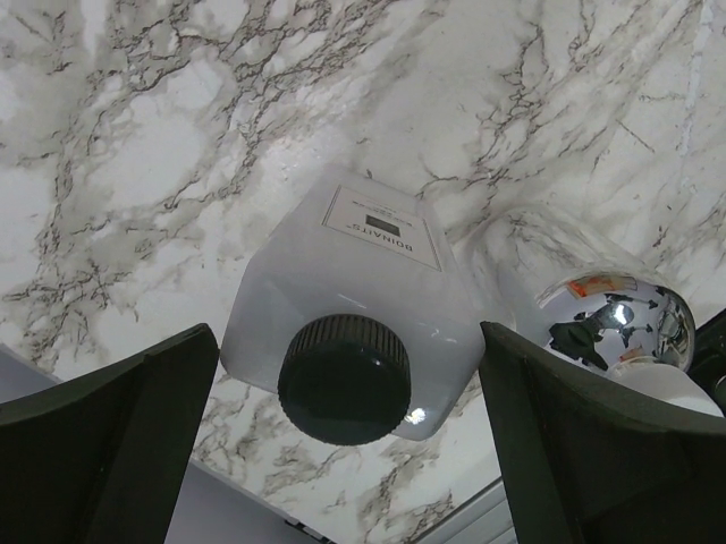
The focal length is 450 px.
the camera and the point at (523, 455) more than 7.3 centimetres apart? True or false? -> True
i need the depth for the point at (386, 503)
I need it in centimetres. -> 38.3
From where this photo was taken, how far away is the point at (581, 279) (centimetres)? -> 17.6
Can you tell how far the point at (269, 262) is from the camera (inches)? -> 5.0
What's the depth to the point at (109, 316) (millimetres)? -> 316
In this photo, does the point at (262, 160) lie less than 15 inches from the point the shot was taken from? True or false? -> True
